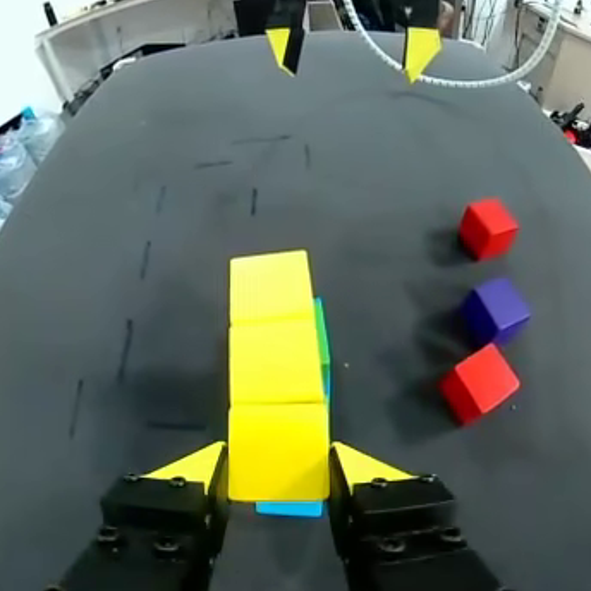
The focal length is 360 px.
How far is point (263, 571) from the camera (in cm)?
15.5
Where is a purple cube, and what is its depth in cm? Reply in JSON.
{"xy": [495, 311], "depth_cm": 18.2}
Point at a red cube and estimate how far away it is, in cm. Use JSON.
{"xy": [488, 225], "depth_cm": 21.3}
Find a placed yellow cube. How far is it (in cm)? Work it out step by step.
Pixel: (274, 354)
Opposite edges: (230, 365), (317, 359)
Size in the image = sqrt((317 - 230)^2 + (365 - 359)^2) = 87 px
Actual size: about 2.7 cm
Distance from the camera = focal length * actual size / size in the image = 360 * 2.7 / 87 = 11.2 cm
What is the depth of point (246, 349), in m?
0.115
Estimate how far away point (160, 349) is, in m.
0.227
